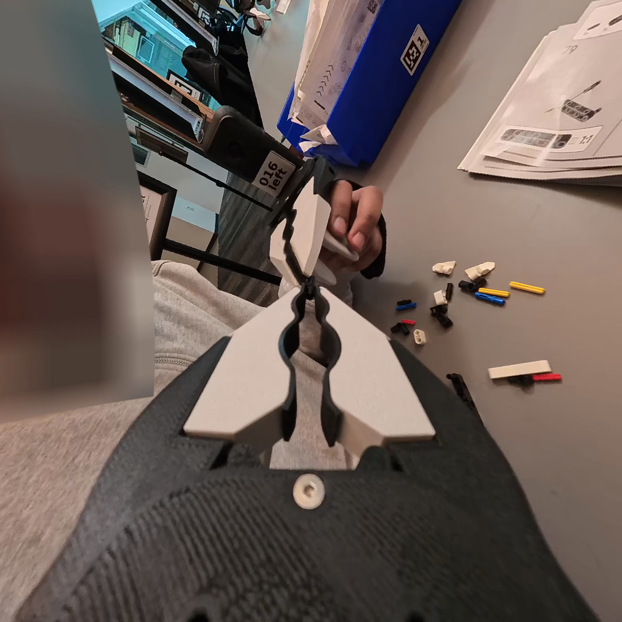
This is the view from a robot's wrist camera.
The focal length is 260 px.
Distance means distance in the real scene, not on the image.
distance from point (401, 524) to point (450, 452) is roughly 0.9 inches
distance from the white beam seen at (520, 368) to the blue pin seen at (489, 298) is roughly 2.5 inches
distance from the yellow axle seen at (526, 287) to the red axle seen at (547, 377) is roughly 2.8 inches
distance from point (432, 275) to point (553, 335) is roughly 4.6 inches
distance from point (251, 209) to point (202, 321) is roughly 123.0 inches
